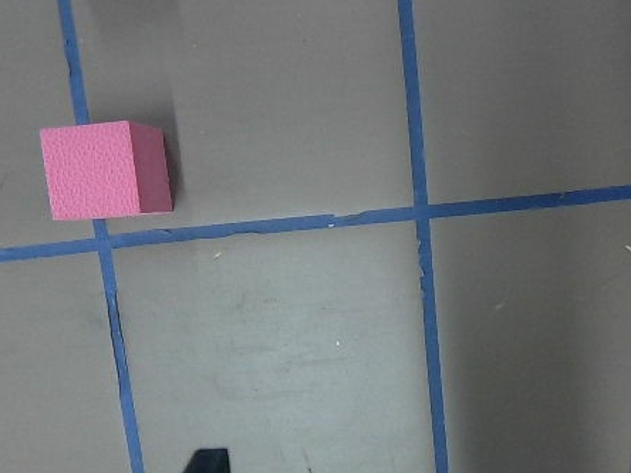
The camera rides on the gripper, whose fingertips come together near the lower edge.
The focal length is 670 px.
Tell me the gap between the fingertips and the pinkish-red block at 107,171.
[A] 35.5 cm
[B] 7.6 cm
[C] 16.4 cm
A
